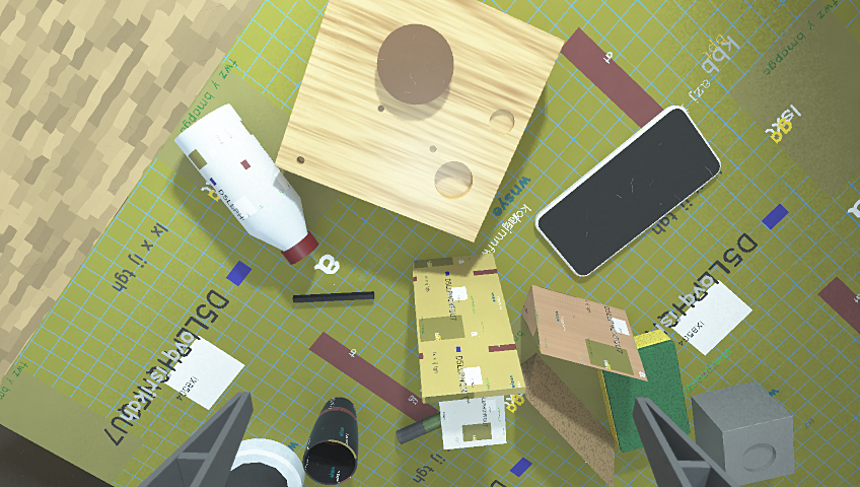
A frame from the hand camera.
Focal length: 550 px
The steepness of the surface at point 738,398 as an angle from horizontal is 90 degrees.
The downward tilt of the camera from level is 72 degrees.
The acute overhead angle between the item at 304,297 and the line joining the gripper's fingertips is 2 degrees.
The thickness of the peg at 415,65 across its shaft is 5 centimetres.
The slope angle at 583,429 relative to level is 64 degrees.
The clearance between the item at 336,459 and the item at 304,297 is 10 centimetres.
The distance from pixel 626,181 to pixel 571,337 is 15 centimetres.
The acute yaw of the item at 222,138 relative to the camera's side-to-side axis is 57 degrees.
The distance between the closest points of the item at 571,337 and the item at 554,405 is 4 centimetres.
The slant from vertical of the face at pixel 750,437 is 90 degrees.
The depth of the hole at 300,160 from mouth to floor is 1 centimetre.
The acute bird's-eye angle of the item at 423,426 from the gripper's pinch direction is 26 degrees.
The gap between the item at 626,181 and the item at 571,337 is 2 centimetres.
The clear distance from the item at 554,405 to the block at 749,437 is 8 centimetres.
